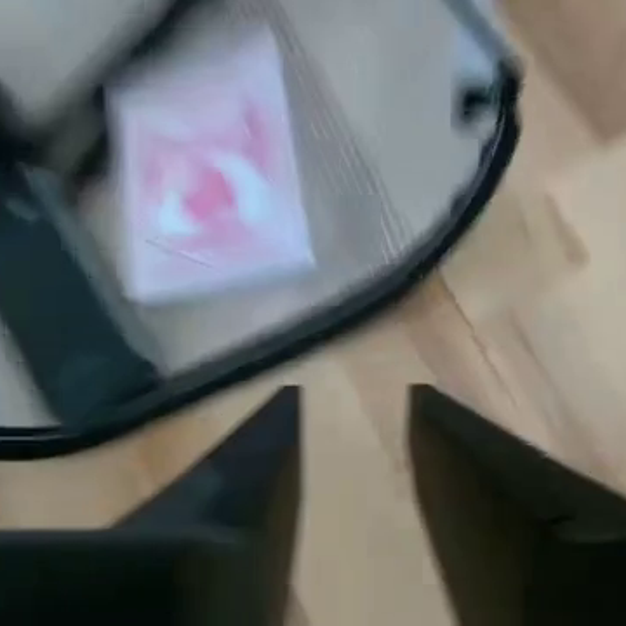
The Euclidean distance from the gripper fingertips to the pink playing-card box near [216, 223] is 13.0 cm.
